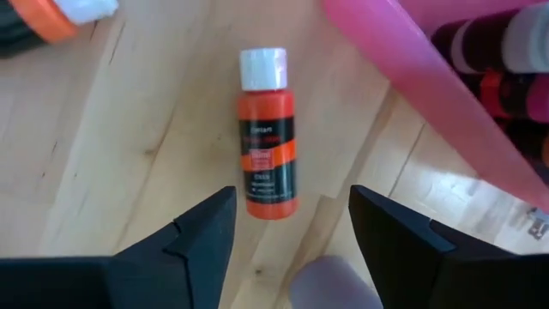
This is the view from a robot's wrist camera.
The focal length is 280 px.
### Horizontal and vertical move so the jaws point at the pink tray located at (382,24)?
4.4 centimeters to the right, 6.7 centimeters up.

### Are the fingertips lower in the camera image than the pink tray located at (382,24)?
Yes.

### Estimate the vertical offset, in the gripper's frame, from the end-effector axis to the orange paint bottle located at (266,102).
2.8 centimeters up.

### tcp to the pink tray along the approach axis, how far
5.6 centimeters.

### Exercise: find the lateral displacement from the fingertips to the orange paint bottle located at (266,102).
1.4 centimeters to the left.

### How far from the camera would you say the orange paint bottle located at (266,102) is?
15.2 centimeters.

